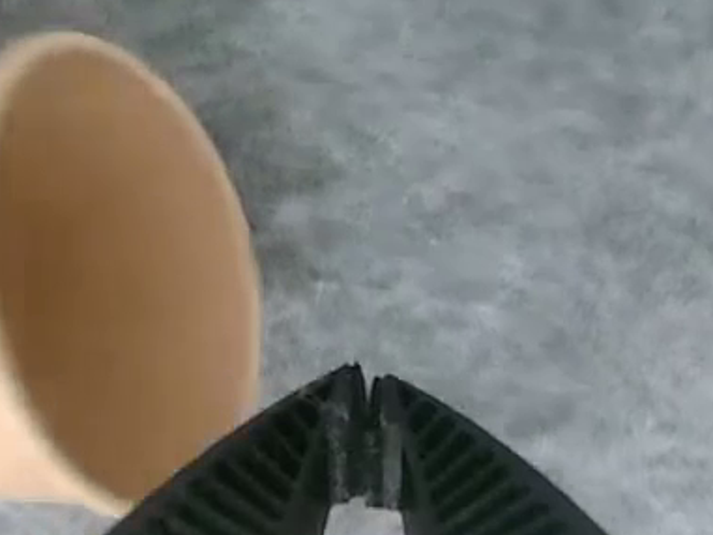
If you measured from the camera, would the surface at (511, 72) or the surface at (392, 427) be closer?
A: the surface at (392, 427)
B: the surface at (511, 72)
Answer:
A: the surface at (392, 427)
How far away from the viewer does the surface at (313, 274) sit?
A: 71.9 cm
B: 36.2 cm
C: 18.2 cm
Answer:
C: 18.2 cm
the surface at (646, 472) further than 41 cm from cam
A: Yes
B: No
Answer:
B: No
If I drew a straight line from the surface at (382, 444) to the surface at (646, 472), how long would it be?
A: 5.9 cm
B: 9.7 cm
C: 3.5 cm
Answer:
B: 9.7 cm
